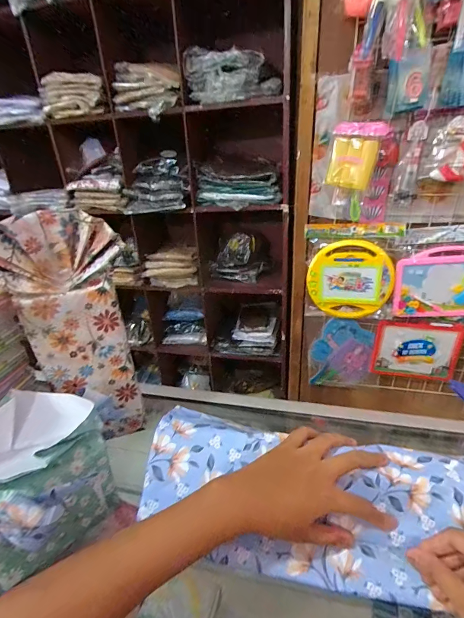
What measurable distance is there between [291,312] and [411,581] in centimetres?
106.1

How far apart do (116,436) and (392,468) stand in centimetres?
34.7

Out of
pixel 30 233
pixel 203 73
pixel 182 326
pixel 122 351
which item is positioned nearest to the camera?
pixel 30 233

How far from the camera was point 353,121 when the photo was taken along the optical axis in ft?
3.043

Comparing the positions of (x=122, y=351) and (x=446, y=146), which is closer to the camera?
(x=122, y=351)

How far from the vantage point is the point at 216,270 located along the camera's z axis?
1354 mm

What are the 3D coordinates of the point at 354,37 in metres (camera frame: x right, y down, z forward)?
(0.323, -0.716, 0.866)

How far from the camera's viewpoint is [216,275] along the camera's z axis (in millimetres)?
1370

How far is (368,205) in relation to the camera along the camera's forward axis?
1.053 m

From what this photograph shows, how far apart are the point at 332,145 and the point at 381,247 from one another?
0.362m

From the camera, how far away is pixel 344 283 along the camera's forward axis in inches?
45.76

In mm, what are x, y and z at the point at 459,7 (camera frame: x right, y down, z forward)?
(518, -686, 747)

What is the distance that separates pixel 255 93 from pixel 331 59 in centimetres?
22.3

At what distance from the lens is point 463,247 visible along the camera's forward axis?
3.381 ft

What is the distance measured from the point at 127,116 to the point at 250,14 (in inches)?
19.93

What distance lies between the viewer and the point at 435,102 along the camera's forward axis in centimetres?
86.1

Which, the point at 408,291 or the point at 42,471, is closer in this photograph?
the point at 42,471

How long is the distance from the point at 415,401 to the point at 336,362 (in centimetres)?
35.6

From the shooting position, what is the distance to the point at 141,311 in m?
1.541

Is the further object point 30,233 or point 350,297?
point 350,297

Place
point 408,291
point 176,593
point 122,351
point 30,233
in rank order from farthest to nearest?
point 408,291 → point 176,593 → point 122,351 → point 30,233

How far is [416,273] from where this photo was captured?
1.099 metres

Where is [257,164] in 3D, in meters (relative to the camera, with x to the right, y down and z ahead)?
(0.087, -0.493, 1.118)
